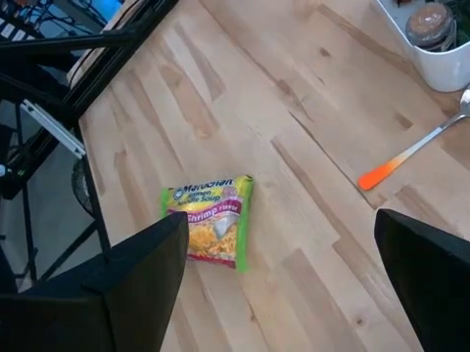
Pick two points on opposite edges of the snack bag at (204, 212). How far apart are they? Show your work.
Actual size ≈ 9.8 cm
Edges: (201, 260), (207, 182)
Apparent size = √((207 - 201)² + (260 - 182)²) = 78 px
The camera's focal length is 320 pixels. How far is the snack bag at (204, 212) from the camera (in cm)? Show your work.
Depth = focal length × actual size / apparent size = 320 × 9.8 / 78 = 40.2 cm
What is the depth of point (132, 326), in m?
0.070
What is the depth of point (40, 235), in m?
2.358
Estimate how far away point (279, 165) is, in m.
0.398
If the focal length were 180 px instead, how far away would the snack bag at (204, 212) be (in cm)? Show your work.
Depth = focal length × actual size / apparent size = 180 × 9.8 / 78 = 22.6 cm
